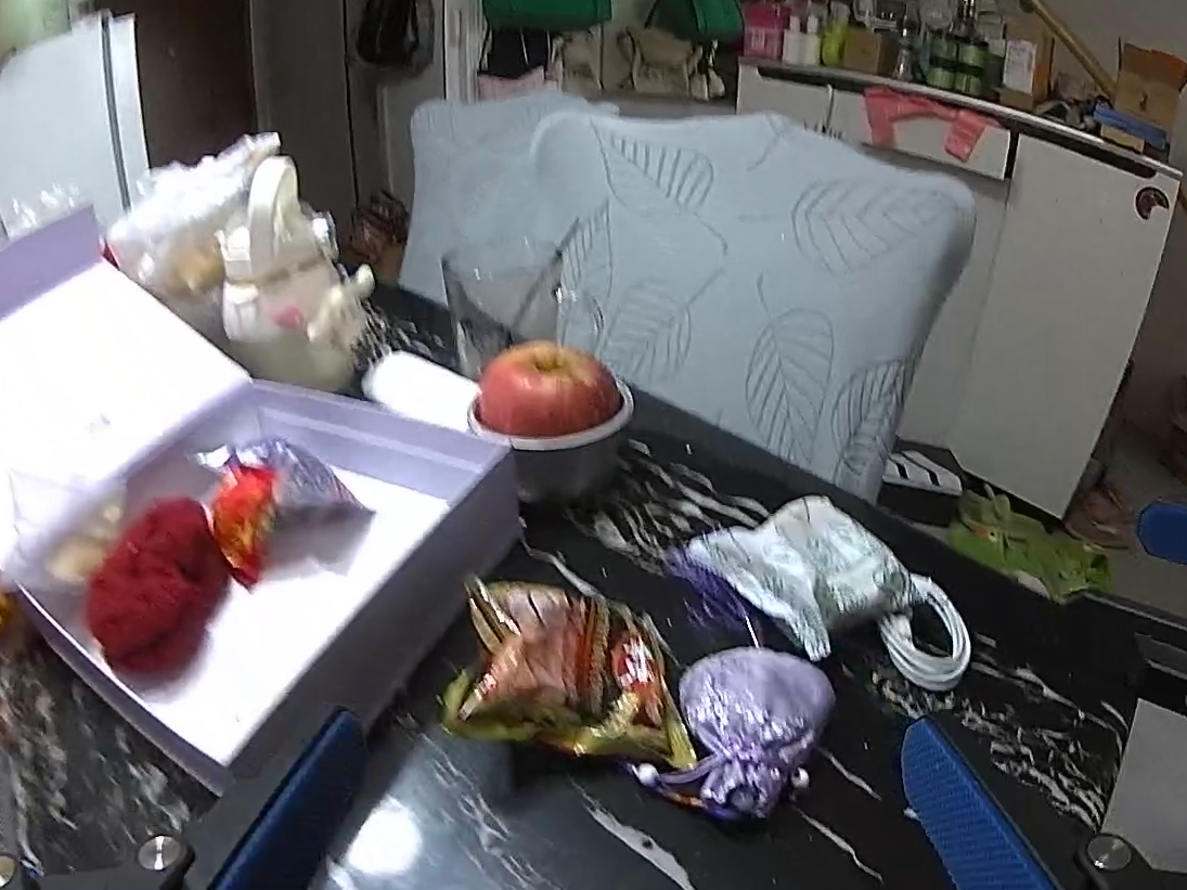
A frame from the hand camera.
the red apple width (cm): 7.8
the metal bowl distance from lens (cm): 36.8
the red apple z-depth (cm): 35.3
